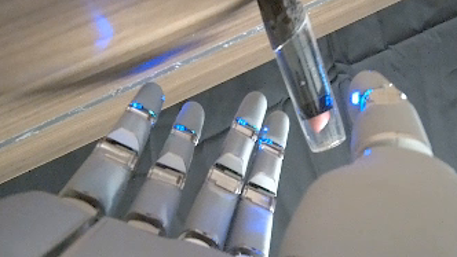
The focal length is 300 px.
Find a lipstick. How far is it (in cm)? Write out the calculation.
Pixel: (300, 73)
Endpoints: (280, 69), (320, 56)
Size in pixels = √((320 - 280)² + (69 - 56)²) = 42 px
True size ≈ 1.9 cm
Distance from the camera = focal length · true size / size in pixels = 300 · 1.9 / 42 = 13.6 cm
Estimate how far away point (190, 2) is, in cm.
12.2
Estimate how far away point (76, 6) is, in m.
0.088
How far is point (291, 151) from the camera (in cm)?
61.5
